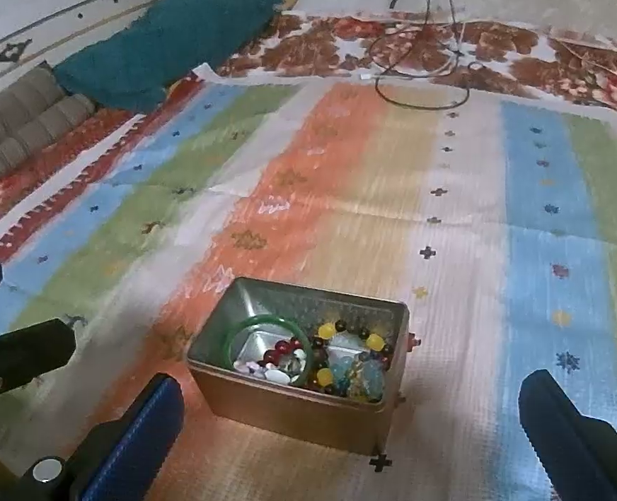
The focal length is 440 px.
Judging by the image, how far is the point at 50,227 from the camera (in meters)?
0.54

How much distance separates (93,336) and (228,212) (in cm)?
21.8

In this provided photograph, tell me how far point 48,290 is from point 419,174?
481mm

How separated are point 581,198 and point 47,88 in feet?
3.50

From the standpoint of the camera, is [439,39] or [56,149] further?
[439,39]

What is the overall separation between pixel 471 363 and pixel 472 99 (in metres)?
0.56

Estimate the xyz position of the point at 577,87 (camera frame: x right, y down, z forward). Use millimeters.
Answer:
(555, -354, 745)

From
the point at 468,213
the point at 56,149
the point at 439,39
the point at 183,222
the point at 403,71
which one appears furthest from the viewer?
the point at 439,39

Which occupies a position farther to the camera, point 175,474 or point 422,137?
point 422,137

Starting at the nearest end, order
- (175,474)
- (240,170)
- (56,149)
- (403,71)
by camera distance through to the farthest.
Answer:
1. (175,474)
2. (240,170)
3. (56,149)
4. (403,71)

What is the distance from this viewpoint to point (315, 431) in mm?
279

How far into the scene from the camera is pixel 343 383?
1.074 ft

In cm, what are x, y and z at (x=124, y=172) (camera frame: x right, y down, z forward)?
(-29.4, -12.4, 64.3)

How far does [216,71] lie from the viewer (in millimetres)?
942

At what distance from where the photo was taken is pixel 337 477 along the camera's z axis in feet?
0.88

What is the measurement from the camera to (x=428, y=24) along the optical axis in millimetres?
969

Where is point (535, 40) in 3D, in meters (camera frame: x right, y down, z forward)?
(0.522, -0.508, 0.844)

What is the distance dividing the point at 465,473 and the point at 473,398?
6.3 centimetres

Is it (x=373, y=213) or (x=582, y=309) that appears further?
(x=373, y=213)

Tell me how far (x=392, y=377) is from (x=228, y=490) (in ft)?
0.45

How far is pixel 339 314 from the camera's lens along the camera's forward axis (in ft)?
1.08

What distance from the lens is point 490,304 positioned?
14.55 inches

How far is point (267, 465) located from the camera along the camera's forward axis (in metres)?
0.28
